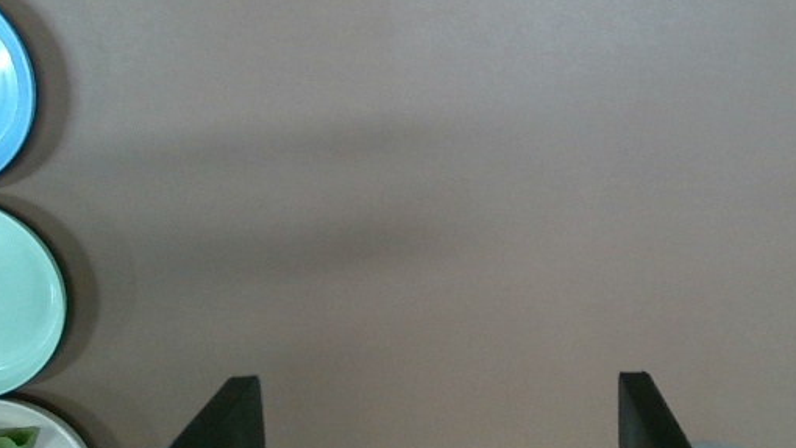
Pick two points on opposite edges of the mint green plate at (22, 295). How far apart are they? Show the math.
Real size: about 15.0 cm
Edge pixels: (22, 225), (22, 383)
Apparent size = 383 - 225 = 158 px
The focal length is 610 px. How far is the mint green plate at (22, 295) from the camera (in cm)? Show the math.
Distance = focal length * real size / apparent size = 610 * 15.0 / 158 = 57.9 cm
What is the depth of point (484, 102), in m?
0.552
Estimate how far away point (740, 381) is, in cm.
60.2
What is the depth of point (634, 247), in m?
0.578
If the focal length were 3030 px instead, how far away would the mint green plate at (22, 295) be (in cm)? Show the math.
Distance = focal length * real size / apparent size = 3030 * 15.0 / 158 = 287.7 cm
